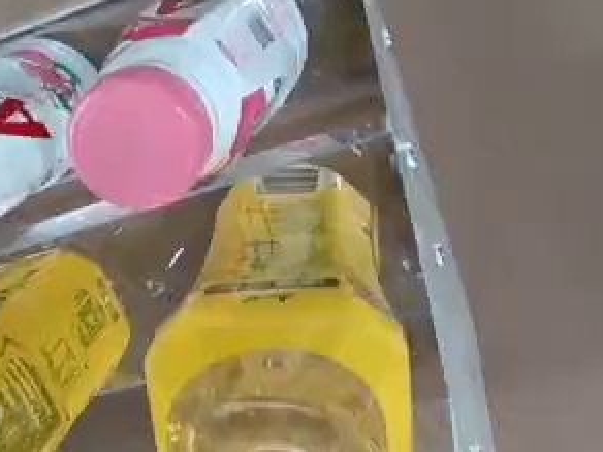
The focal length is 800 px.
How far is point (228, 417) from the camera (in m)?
0.164
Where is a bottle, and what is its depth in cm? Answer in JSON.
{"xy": [275, 372], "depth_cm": 17.3}
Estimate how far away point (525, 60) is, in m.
0.401
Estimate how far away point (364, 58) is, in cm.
40.3
